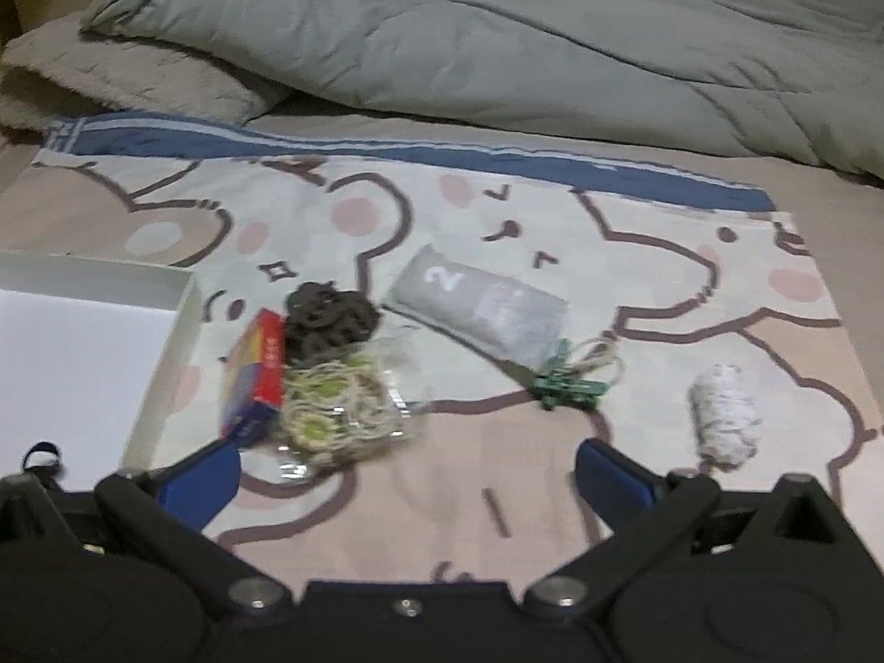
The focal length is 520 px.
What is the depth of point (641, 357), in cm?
39.6
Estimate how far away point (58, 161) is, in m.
0.549
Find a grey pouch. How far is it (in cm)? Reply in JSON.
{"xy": [503, 317], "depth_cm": 39.4}
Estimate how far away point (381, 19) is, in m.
0.629
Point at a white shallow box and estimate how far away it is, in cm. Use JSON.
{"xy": [70, 352], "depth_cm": 38.6}
